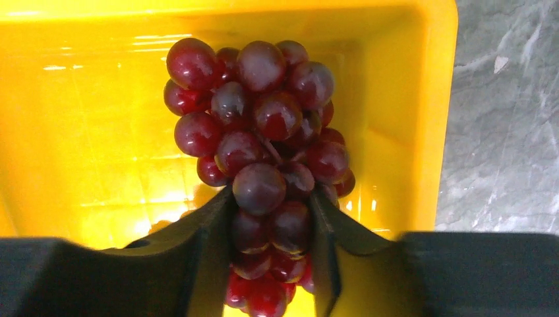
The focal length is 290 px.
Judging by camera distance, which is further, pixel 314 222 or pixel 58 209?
pixel 58 209

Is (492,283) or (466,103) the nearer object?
(492,283)

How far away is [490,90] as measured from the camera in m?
0.167

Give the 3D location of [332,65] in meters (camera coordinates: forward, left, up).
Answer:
(0.158, -0.026, 0.050)

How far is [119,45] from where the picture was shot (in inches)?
5.63

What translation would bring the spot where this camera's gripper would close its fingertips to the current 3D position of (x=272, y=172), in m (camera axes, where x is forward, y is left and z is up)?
(-0.038, -0.001, 0.013)

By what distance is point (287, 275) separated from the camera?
12.8 cm

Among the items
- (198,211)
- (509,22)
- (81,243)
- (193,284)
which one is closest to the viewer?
(193,284)

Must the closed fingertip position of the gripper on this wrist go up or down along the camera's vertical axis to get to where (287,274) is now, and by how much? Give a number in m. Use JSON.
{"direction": "down", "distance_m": 0.034}

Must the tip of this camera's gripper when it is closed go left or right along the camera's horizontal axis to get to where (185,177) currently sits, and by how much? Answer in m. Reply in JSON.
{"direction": "left", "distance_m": 0.054}

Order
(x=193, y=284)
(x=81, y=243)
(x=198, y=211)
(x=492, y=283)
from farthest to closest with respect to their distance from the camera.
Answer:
(x=81, y=243)
(x=198, y=211)
(x=193, y=284)
(x=492, y=283)

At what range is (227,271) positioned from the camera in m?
0.118

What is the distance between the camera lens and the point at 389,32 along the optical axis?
119 millimetres

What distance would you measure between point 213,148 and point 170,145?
0.180 ft

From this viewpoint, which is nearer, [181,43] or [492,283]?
[492,283]

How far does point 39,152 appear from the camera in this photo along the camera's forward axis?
0.543 ft

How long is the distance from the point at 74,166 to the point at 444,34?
0.200m

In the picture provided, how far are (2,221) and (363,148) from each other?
0.718 ft

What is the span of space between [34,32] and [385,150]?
0.153m

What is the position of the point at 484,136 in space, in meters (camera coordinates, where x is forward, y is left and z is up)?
(0.174, -0.123, 0.013)

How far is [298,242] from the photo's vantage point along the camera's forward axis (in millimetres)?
113

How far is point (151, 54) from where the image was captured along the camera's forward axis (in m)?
0.151

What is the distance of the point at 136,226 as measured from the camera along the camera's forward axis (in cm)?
18.1

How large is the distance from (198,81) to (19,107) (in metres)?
0.121

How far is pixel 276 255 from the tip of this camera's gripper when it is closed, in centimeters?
3.3

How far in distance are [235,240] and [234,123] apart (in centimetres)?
4.8

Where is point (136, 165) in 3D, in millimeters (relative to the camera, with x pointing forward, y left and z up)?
(169, 88, -5)
